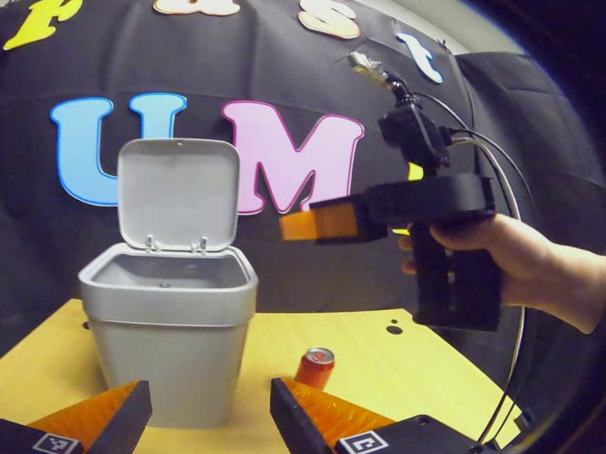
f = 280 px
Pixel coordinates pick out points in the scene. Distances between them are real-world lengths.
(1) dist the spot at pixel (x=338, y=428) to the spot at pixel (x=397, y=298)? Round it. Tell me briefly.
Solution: Looks like 36 inches.
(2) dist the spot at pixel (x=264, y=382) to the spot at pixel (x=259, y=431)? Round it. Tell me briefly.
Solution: Looks like 6 inches.
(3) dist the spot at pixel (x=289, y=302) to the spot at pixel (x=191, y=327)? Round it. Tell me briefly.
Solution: Looks like 22 inches.
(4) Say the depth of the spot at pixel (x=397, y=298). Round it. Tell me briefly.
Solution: Estimated at 36 inches.
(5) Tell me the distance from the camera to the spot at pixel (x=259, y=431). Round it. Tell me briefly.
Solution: 13 inches from the camera.
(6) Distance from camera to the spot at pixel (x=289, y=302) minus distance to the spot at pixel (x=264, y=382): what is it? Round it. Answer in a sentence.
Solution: Depth difference is 12 inches.
